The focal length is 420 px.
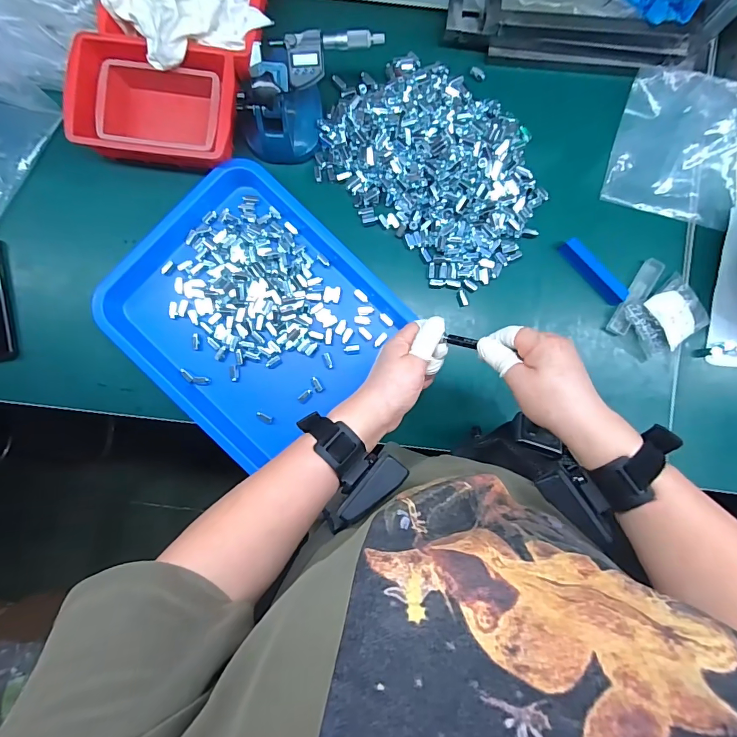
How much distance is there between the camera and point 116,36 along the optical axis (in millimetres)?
541

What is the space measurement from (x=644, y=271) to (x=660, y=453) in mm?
370

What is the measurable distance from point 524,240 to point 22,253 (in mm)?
702

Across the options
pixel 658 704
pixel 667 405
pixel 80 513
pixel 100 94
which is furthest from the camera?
pixel 80 513

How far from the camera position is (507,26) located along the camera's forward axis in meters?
0.534

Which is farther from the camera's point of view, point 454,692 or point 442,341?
point 442,341

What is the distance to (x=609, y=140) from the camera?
0.591 metres

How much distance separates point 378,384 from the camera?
0.374 metres

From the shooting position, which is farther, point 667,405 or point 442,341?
point 667,405

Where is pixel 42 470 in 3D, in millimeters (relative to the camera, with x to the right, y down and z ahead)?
(-856, 267, 1099)

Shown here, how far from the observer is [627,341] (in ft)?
1.918

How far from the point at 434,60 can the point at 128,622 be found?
71.2 cm

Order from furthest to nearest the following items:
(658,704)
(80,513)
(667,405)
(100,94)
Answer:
(80,513) → (667,405) → (100,94) → (658,704)

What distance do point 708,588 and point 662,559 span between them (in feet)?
0.094

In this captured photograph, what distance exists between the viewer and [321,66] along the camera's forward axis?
50.4 cm

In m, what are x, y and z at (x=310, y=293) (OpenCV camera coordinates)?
(-0.079, -0.102, 0.575)

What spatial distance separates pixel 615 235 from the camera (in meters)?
0.587

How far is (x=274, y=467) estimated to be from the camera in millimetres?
352

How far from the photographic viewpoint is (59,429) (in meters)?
1.123

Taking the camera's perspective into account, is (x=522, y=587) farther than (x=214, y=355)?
No

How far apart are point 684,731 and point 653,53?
2.382 feet

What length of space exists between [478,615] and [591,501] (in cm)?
17.6

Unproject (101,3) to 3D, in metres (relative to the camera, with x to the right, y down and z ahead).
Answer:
(-0.332, -0.453, 0.521)
